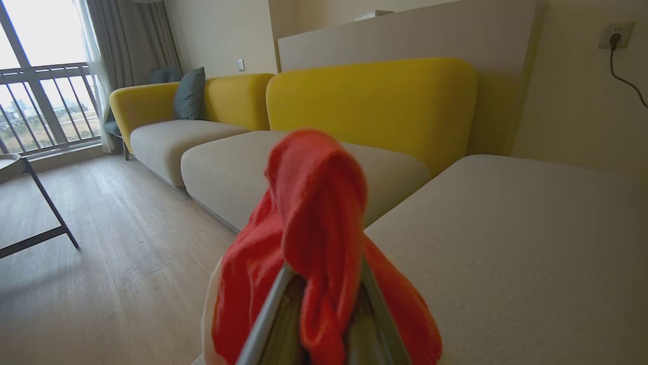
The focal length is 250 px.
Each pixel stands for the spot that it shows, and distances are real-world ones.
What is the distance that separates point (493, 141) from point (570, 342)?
93.4 centimetres

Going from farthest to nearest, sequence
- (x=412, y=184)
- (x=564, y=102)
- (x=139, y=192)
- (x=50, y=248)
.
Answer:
(x=139, y=192)
(x=50, y=248)
(x=564, y=102)
(x=412, y=184)

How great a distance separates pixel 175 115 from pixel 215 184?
1.729 metres

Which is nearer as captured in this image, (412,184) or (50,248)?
(412,184)

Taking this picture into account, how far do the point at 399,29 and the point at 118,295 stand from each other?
159.5 centimetres

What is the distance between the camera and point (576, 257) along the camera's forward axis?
1.176 ft

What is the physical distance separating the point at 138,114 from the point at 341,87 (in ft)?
6.582

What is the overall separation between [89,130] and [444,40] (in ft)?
12.066

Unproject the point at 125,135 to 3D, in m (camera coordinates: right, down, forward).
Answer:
(-1.786, -0.427, 2.252)

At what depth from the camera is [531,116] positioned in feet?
3.356

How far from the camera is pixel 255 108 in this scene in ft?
5.590

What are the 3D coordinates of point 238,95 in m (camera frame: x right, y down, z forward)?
(-0.600, -0.622, 1.788)

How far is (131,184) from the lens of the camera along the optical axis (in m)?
1.850

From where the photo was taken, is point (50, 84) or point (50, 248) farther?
point (50, 84)

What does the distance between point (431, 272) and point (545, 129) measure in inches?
41.23

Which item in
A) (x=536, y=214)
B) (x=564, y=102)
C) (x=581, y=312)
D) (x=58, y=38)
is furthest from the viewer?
(x=58, y=38)

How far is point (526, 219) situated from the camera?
45.5 centimetres

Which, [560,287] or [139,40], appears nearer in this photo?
[560,287]

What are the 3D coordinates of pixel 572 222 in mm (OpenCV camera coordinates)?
(442, 70, 432)

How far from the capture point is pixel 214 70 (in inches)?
101.77

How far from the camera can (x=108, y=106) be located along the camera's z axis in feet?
8.912

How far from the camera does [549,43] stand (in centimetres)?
91.3

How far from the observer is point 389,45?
1.251m
